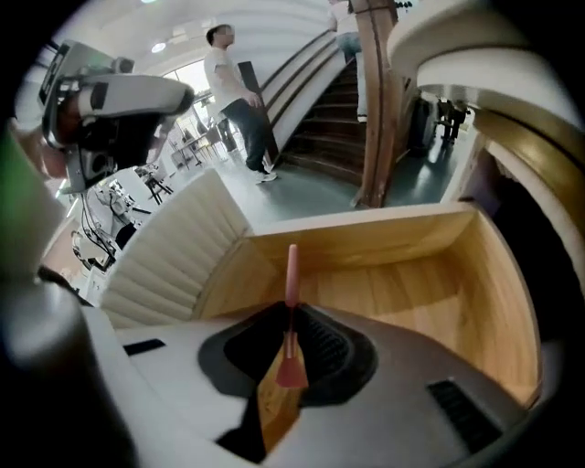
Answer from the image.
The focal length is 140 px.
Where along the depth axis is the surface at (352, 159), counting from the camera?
117.9 cm.
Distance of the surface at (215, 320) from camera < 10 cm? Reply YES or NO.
YES.
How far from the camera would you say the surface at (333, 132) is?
132.5 cm.
